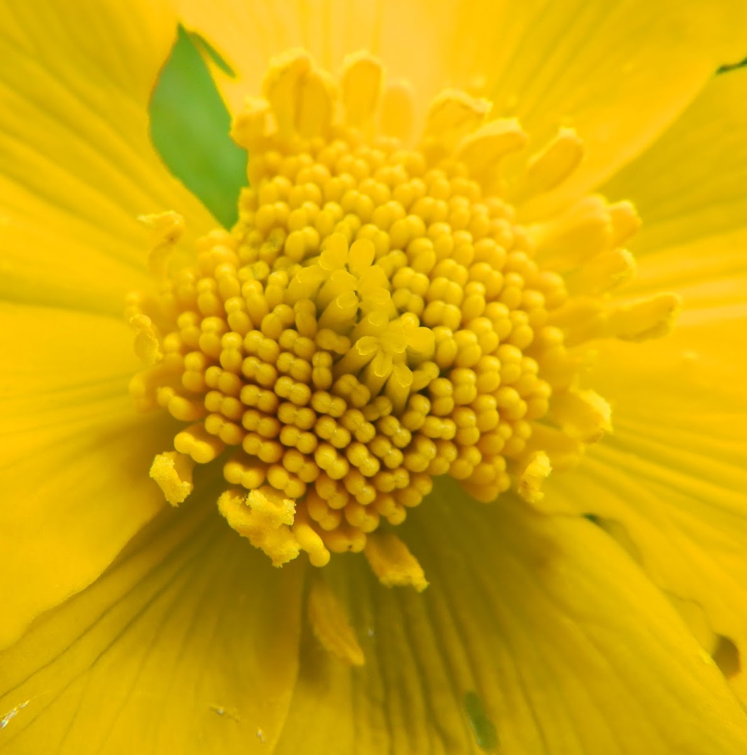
Operator: Would you say the yellow anther at (263,521) lies more than 3 cm from where the camera is?
Robot: Yes.
Operator: Please report the distance between the lens and the pointed green leaf tip at (197,128). Round it.
Robot: About 5 cm.
Operator: What's the z-distance of the ring of outer anther at (380,319) from the camera? Round it.
Robot: About 4 cm.
Operator: Depth reading at pixel (170,163)? Round it.
Robot: About 5 cm.
Operator: How far does pixel (659,199) lie from the point of view of this shot? Round it.
Robot: About 5 cm.
